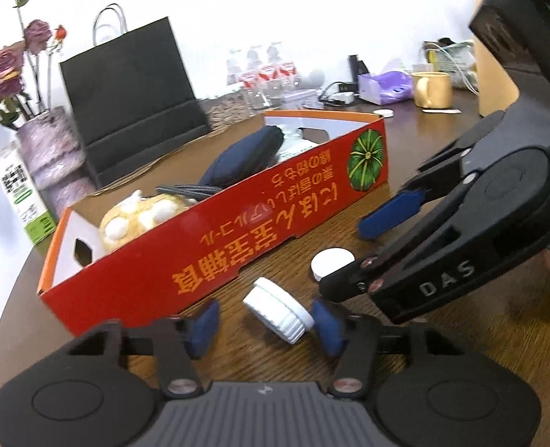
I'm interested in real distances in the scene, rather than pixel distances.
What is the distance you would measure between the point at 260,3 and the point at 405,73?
443 mm

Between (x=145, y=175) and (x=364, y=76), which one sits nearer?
(x=145, y=175)

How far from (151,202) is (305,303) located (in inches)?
7.11

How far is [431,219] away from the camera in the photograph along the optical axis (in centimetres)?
10.1

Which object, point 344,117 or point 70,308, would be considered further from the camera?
point 344,117

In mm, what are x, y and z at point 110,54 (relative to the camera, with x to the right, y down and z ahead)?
(-328, -347, 425)

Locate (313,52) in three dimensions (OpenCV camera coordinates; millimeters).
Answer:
(121, -523, 747)

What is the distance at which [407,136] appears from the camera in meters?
0.399

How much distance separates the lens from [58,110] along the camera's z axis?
1.357ft

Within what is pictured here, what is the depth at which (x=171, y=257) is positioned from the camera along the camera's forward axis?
0.572ft

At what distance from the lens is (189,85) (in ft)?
1.711

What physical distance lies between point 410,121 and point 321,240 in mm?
384

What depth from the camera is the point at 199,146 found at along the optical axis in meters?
0.386

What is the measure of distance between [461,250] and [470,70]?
89.6 cm

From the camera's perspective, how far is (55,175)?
433 millimetres

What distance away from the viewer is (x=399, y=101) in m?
0.624

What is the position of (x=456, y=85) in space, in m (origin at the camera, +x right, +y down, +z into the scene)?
(0.580, -0.446, 0.687)

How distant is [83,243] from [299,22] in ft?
2.653

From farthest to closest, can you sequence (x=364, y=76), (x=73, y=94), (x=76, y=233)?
(x=364, y=76) > (x=73, y=94) > (x=76, y=233)

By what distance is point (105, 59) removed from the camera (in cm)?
42.3

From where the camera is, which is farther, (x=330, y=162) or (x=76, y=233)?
(x=76, y=233)

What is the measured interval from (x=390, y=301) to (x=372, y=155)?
0.196 metres

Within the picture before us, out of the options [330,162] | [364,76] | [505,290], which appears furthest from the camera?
[364,76]
